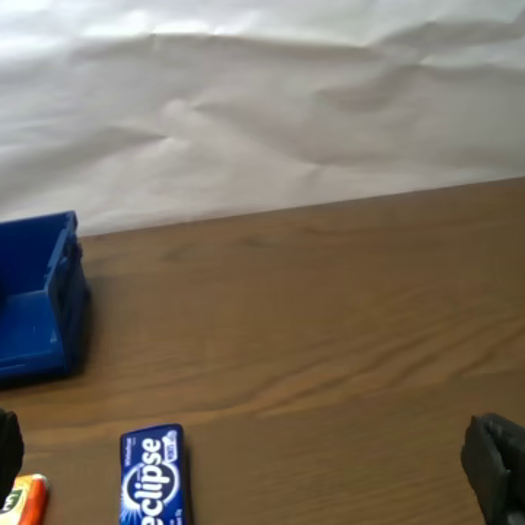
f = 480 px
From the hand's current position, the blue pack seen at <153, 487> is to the left.
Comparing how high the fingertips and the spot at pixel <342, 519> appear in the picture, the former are higher.
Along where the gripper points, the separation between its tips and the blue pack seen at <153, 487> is 9.8 centimetres.
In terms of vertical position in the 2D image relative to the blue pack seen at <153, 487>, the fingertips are further up.
